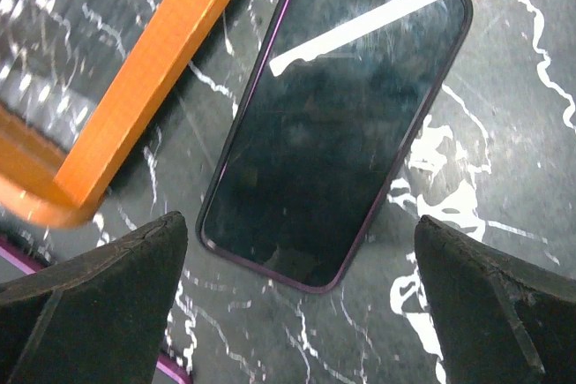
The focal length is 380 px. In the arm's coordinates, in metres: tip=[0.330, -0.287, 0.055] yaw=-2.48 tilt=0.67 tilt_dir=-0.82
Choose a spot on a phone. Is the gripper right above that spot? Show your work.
Phone: pixel (370, 22)
Going straight down, the gripper lands at: (304, 202)
Offset right in the picture ≈ 0.027 m
Offset up in the picture ≈ 0.077 m
Picture right, in the arm's axes = (cos(yaw), sin(yaw)) = (cos(-2.48), sin(-2.48)) = (-0.789, -0.614)
Picture up, in the arm's axes = (-sin(yaw), cos(yaw)) = (0.614, -0.789)
Move = offset right × picture right + offset up × picture up = 0.027 × (-0.789, -0.614) + 0.077 × (0.614, -0.789) = (0.026, -0.077) m
Goal = tip + move = (0.330, -0.287) + (0.026, -0.077) = (0.356, -0.364) m
Length of the move = √(0.026² + (-0.077)²) = 0.081 m
Lined up (within 0.02 m)? 0.081 ≥ 0.02, so no
